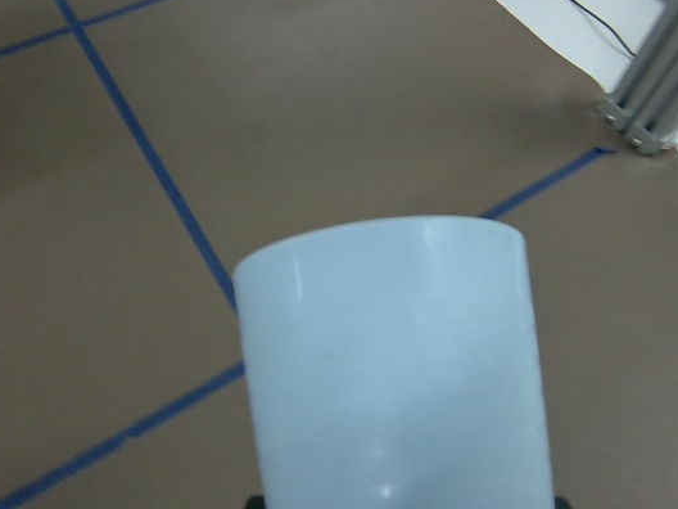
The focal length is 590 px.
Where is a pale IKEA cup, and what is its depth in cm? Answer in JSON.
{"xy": [387, 329], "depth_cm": 11.0}
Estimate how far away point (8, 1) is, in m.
0.609
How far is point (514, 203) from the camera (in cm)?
50.5
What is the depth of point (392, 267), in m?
0.113
